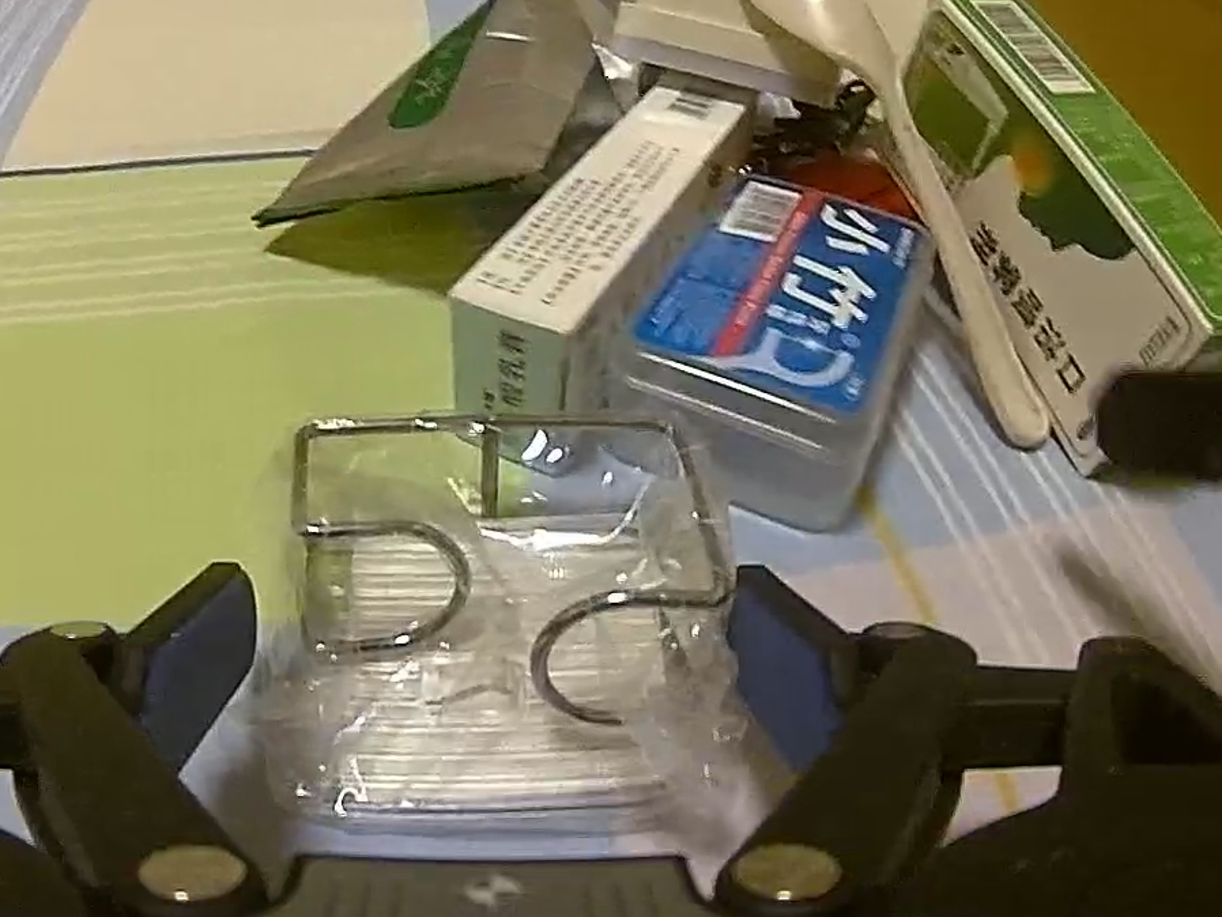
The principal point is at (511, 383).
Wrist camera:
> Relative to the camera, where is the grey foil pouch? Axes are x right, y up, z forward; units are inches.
(-0.3, 2.1, 9.9)
